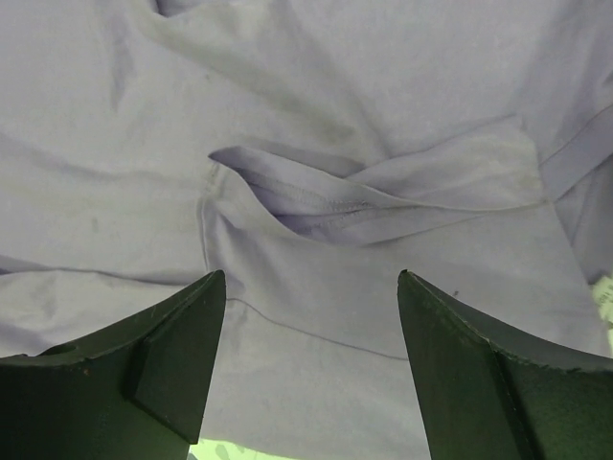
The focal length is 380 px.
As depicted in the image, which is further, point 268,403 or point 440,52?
point 268,403

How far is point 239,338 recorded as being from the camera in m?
0.248

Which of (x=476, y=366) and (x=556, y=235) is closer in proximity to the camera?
(x=476, y=366)

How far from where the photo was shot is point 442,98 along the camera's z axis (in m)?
0.200

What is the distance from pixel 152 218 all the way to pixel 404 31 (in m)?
0.188

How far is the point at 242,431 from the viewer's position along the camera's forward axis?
0.259 metres

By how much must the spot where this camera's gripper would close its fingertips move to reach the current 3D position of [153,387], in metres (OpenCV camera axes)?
(-0.034, 0.016, -0.066)

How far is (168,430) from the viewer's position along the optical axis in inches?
3.57

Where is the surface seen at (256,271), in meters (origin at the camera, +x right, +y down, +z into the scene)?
(-0.037, 0.022, 0.238)

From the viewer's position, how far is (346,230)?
0.728 feet

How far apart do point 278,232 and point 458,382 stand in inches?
6.19

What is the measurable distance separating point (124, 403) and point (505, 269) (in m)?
0.198

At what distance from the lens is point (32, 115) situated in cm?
25.2

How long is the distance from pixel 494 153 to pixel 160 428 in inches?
7.66

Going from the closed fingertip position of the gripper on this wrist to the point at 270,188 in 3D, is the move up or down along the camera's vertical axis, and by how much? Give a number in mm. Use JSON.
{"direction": "up", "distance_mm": 46}

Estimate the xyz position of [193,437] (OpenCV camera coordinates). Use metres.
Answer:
(-0.036, 0.060, 0.111)

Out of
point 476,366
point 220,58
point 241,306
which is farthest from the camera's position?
point 241,306

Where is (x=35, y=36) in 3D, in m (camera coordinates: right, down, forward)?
(-0.181, -0.129, 0.242)

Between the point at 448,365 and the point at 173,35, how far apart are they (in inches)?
9.14

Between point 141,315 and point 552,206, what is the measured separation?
0.202 meters

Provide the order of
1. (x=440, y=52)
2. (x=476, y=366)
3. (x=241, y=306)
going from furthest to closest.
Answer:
(x=241, y=306) > (x=440, y=52) > (x=476, y=366)

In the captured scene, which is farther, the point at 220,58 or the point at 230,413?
the point at 230,413

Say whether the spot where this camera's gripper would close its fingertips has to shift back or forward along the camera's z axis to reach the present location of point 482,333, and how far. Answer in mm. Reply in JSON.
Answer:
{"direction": "back", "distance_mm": 65}

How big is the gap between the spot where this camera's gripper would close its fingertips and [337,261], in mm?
78

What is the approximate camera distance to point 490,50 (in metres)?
0.191

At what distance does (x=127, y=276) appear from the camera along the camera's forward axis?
0.258m

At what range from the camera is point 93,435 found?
0.064 metres
